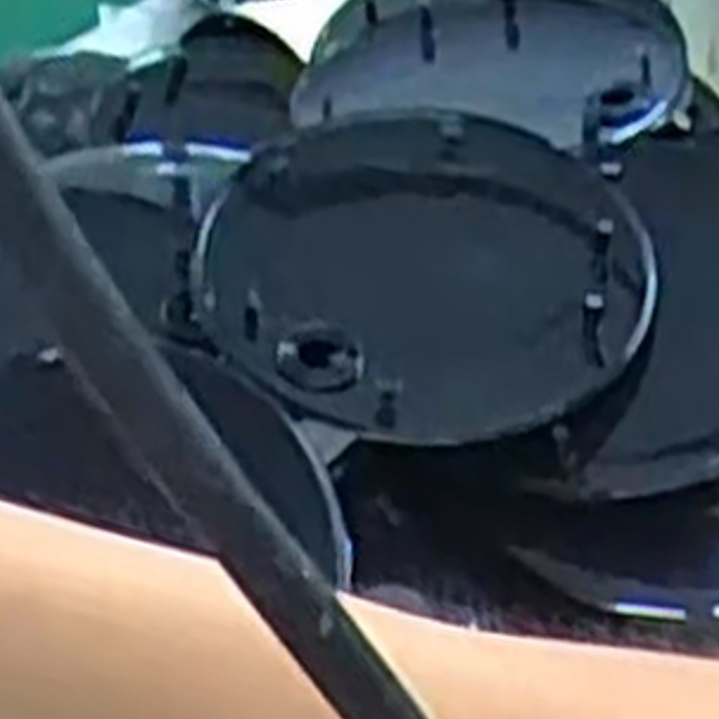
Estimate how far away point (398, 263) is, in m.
0.417
